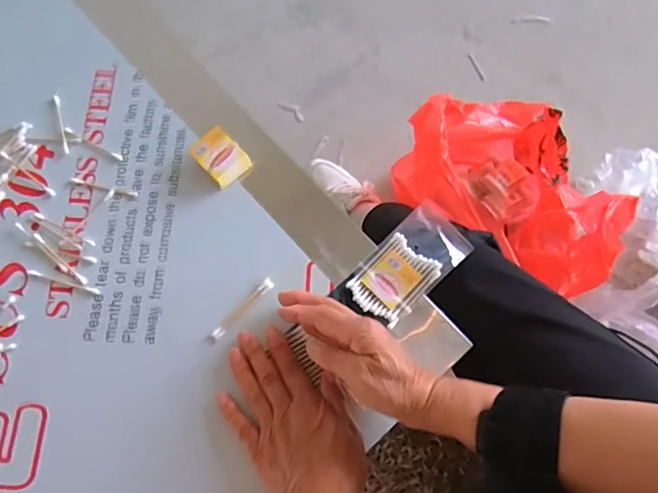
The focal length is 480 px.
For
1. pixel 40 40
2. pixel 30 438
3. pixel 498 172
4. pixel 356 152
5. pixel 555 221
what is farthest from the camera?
pixel 356 152

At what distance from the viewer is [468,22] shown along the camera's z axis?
109.7 centimetres

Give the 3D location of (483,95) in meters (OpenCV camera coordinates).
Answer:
(0.331, -0.323, 1.037)

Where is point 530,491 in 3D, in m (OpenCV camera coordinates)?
(0.133, 0.162, 0.319)

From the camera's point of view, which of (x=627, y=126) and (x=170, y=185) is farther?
(x=627, y=126)

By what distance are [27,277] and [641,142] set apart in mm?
1115

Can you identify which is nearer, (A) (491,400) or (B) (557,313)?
(A) (491,400)

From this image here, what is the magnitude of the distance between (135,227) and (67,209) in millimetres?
72

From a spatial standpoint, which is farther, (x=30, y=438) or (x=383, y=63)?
(x=383, y=63)

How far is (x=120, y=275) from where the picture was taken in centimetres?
46.8

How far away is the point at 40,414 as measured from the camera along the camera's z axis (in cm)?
43.2

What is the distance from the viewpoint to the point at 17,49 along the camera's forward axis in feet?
1.799

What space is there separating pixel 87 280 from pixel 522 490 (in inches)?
16.13

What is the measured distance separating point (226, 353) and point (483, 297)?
9.64 inches

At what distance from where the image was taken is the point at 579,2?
3.626 feet

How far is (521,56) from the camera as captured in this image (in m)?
1.083

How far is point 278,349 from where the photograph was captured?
16.99 inches

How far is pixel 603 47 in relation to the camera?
108.0cm

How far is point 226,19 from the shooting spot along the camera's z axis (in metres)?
1.070

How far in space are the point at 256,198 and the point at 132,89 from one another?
7.45 inches

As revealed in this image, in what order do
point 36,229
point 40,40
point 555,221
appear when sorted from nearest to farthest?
point 36,229 < point 40,40 < point 555,221

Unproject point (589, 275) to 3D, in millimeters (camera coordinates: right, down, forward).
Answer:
(367, 41, 680)

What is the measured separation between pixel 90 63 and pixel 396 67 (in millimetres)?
703
